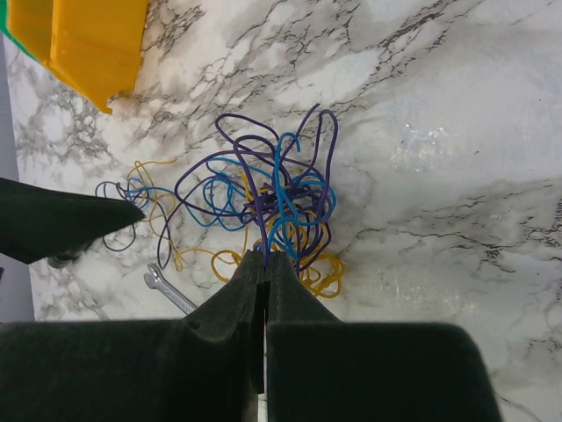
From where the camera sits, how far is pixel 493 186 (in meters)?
0.16

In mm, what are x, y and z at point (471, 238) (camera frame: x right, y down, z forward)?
(93, 13, 170)

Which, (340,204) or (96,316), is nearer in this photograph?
(340,204)

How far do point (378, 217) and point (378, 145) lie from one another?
41 millimetres

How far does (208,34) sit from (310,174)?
151 millimetres

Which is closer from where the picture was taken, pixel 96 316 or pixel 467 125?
pixel 467 125

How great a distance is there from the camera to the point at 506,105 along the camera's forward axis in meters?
0.16

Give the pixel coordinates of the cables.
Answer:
[274, 195]

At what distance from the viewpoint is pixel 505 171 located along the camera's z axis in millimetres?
159

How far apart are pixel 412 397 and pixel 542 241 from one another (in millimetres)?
162

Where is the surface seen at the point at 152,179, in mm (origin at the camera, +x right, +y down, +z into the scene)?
(-132, -33, 346)

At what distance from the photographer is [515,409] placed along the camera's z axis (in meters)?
0.16

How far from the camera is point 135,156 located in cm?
36.1

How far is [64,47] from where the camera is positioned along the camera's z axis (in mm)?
280

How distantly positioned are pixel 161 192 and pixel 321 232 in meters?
0.19

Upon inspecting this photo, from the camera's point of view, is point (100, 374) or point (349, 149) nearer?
point (100, 374)

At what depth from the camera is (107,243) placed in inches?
16.55

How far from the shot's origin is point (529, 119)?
0.496 feet
